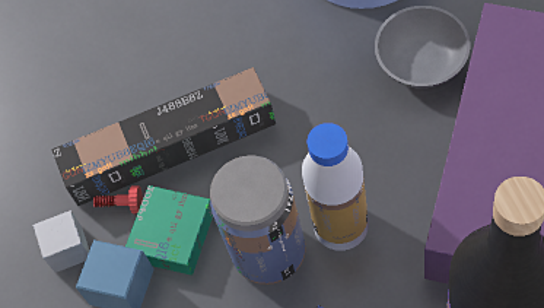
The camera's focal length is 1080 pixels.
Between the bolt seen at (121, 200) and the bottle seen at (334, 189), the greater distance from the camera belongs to the bolt.
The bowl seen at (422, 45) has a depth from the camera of 1013 millimeters.
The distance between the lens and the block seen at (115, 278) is 896 millimeters.
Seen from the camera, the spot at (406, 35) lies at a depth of 1016 millimeters.
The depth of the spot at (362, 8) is 1040 millimeters.
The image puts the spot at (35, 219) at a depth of 981 millimeters.
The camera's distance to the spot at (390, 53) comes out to 1007 millimeters.
